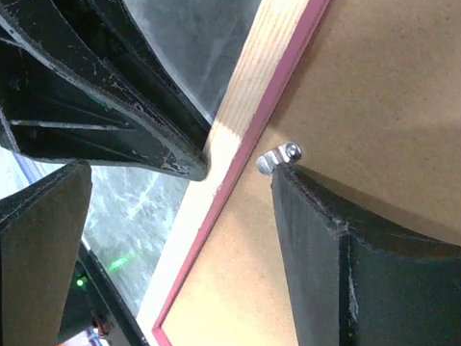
gap fingertips the brown backing board at <438, 109>:
8.3 centimeters
